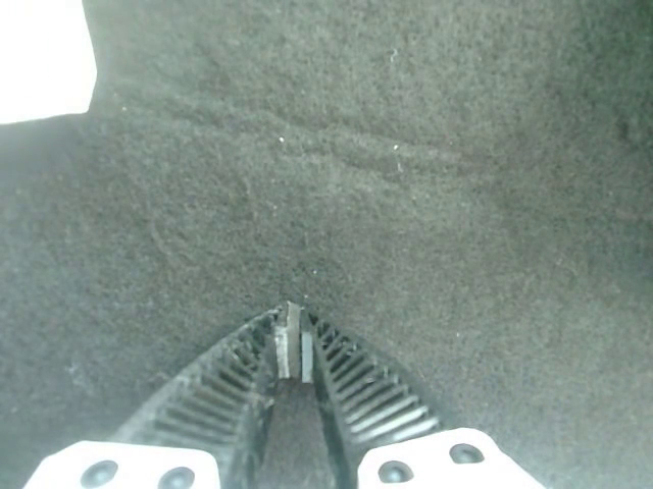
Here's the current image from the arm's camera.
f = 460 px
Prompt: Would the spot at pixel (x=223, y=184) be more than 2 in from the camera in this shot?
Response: Yes

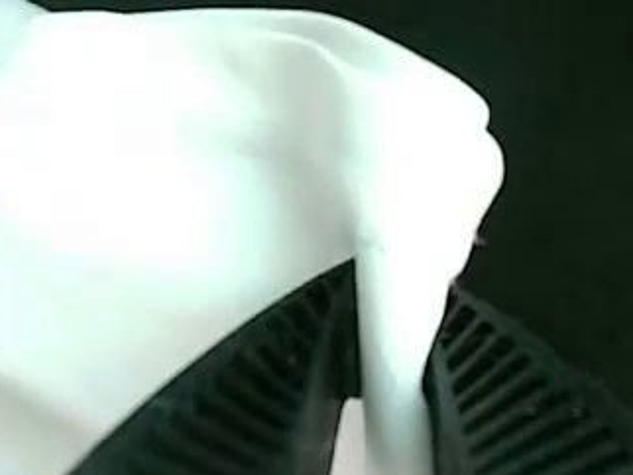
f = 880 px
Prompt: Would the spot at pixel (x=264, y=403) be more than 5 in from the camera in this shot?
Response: No

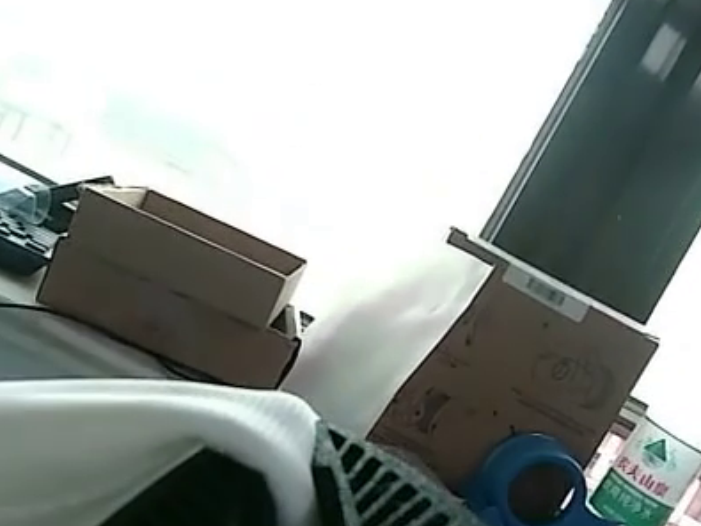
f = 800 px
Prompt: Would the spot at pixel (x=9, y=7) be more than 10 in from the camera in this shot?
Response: Yes

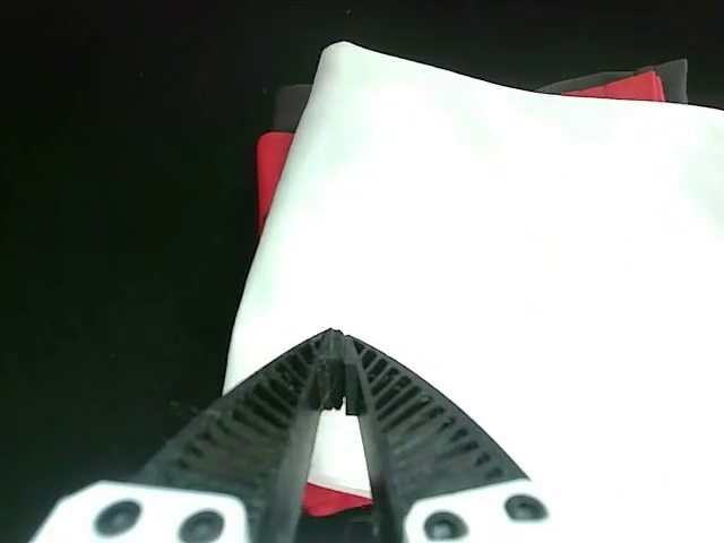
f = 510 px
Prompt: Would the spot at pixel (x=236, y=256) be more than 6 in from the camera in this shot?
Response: Yes

